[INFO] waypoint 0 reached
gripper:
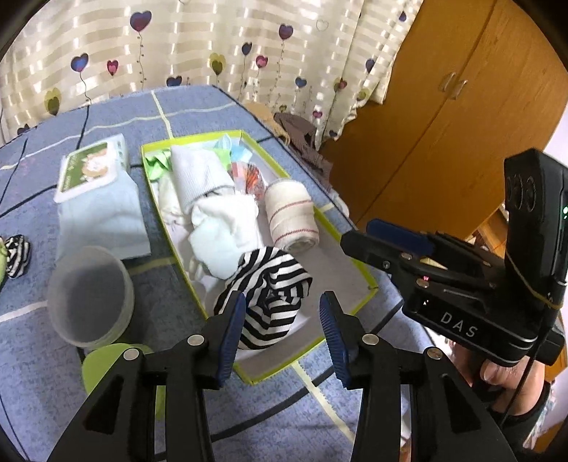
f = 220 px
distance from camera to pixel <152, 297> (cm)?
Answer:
16.0
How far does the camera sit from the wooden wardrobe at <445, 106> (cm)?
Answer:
56.3
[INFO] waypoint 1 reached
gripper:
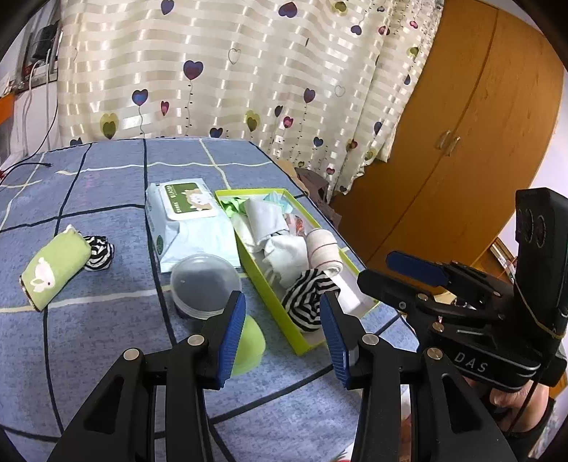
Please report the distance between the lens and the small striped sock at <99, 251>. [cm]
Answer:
19.8
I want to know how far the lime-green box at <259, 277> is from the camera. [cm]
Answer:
26.5
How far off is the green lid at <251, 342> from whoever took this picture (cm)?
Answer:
16.9
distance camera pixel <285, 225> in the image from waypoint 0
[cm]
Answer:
20.4
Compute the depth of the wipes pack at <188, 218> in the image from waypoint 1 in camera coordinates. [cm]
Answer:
23.1
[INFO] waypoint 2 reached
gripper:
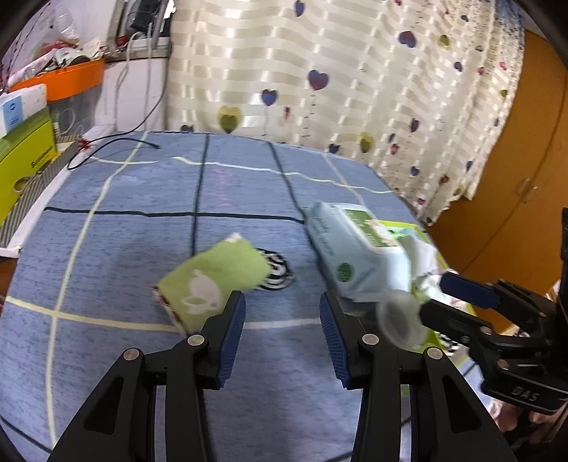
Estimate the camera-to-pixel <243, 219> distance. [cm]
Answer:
31.0
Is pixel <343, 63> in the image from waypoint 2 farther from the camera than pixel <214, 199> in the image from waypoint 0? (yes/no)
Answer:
Yes.
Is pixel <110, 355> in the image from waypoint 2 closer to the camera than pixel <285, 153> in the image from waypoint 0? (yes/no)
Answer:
Yes.
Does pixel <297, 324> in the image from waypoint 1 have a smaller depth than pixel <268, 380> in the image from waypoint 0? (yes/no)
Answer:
No.
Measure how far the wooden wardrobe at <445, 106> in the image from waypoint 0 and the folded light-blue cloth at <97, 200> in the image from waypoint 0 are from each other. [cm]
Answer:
96.5
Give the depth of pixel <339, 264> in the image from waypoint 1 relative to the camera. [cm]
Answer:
31.3
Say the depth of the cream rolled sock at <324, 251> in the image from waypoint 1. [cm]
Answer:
32.1
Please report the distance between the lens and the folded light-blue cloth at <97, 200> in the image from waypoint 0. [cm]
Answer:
12.6
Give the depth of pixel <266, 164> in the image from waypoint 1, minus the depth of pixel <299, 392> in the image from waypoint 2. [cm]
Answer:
39.8
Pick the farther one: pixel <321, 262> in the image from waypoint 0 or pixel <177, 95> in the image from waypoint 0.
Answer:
pixel <177, 95> in the image from waypoint 0
